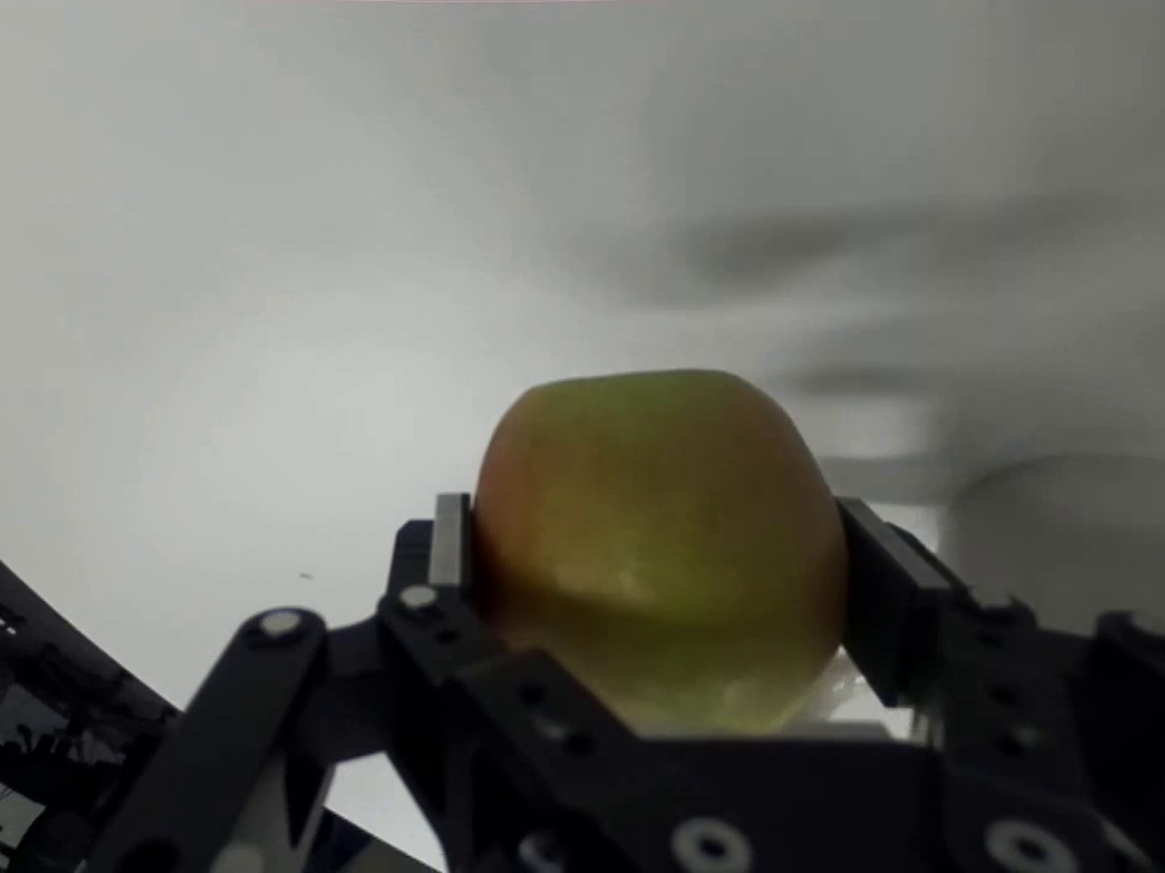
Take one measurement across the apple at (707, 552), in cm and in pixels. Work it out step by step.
Physical size ≈ 6.3 cm
Opposite edges: (477, 552), (846, 552)
Size in pixels = 846 - 477 = 369 px
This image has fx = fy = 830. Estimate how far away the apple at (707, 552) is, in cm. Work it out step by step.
Depth = focal length × physical size / size in pixels = 830 × 6.3 / 369 = 14.2 cm
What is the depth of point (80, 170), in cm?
21.8
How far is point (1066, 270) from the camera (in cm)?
15.6
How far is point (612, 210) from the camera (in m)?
0.177
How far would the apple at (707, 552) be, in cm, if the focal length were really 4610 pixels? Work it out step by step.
Depth = focal length × physical size / size in pixels = 4610 × 6.3 / 369 = 78.7 cm
